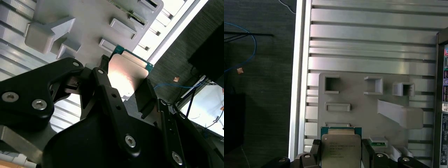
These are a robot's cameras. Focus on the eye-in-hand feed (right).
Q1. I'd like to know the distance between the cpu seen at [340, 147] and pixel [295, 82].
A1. 8.9 in

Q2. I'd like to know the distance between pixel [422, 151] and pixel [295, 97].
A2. 13.2 in

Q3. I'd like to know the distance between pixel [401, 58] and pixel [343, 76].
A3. 5.9 in

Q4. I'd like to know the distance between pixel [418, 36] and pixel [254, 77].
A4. 47.6 in

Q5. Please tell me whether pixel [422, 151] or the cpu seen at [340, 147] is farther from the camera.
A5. Pixel [422, 151]

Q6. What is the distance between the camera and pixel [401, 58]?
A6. 13.3 in

